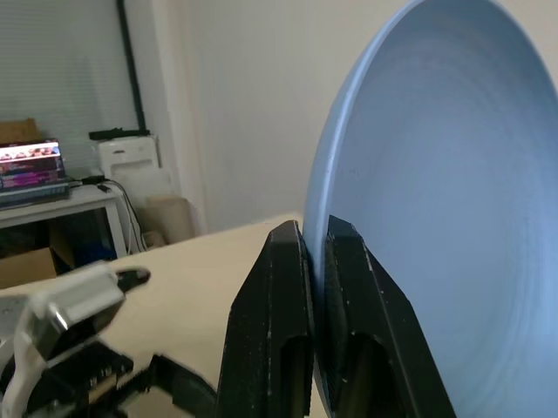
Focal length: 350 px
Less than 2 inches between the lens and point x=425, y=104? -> No.
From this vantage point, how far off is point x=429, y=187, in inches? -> About 5.5 inches.
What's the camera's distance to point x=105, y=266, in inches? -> About 8.0 inches.
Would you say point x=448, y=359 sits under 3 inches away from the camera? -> No.
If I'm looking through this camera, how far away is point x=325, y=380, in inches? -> About 2.8 inches.
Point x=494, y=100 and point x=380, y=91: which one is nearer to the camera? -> Point x=380, y=91.
